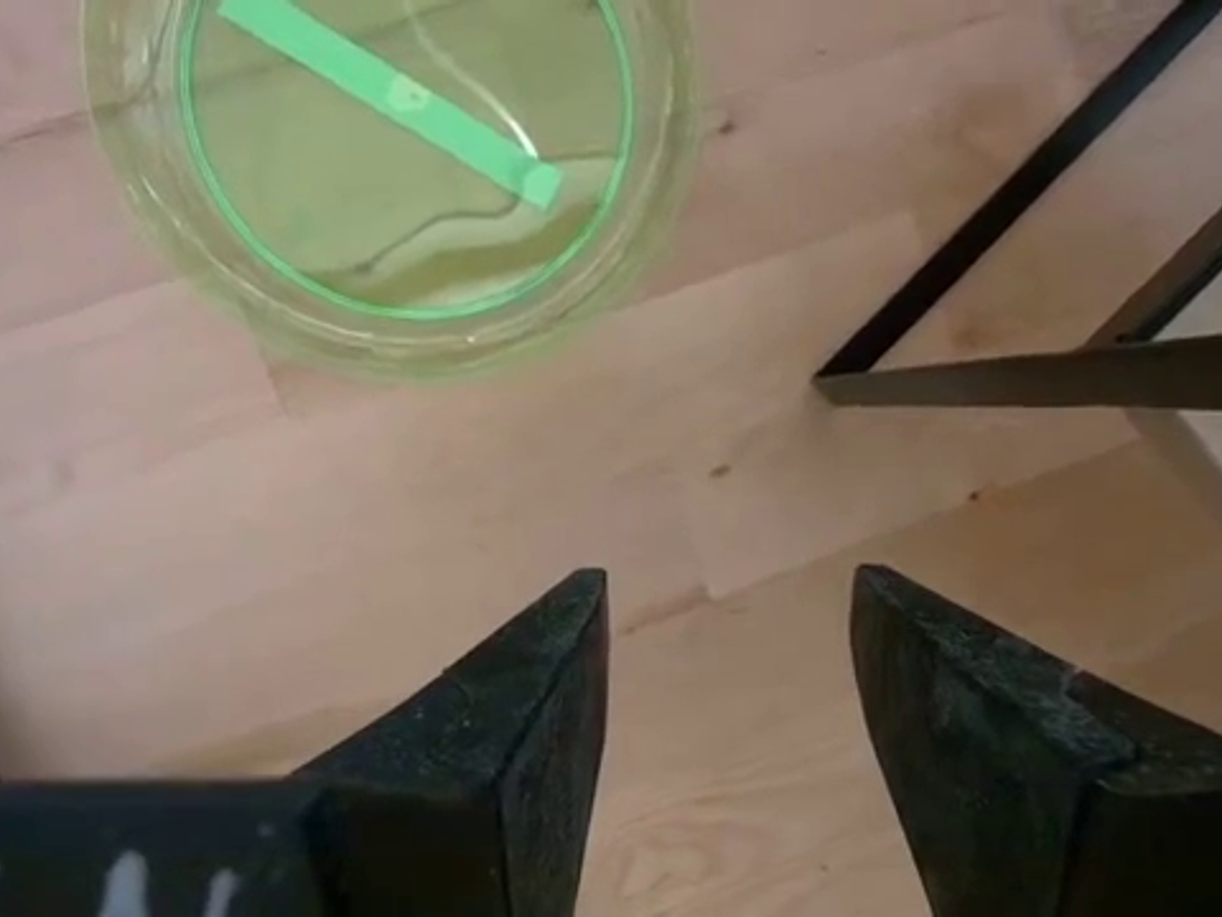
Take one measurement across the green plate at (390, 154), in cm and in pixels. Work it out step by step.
True size: about 15.1 cm
Edge pixels: (126, 187), (675, 187)
Size in pixels = 675 - 126 = 549 px
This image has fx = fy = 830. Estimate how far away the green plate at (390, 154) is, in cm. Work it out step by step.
Depth = focal length * true size / size in pixels = 830 * 15.1 / 549 = 22.8 cm
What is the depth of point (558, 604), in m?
0.091
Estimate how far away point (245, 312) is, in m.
0.230
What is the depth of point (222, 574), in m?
0.238
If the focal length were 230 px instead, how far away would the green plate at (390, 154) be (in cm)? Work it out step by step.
Depth = focal length * true size / size in pixels = 230 * 15.1 / 549 = 6.3 cm
